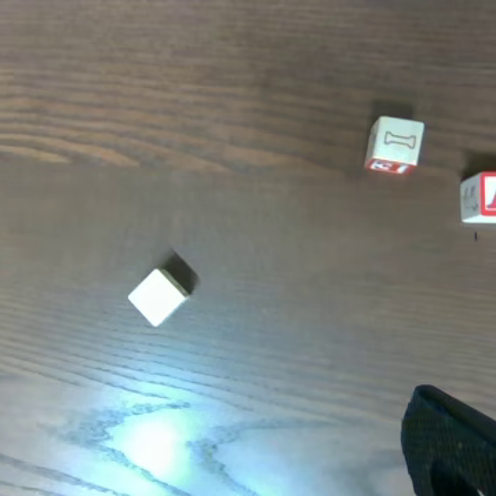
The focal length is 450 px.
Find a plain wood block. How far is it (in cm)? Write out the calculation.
Pixel: (157, 296)
Opposite edges: (142, 312), (174, 280)
Span in the image = √((174 − 142)² + (312 − 280)²) = 45 px
True span ≈ 3.3 cm
Depth = focal length × true span ÷ span in the image = 450 × 3.3 ÷ 45 = 33.0 cm
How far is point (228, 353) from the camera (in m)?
0.341
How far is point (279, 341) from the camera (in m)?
0.336
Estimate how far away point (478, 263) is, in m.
0.318
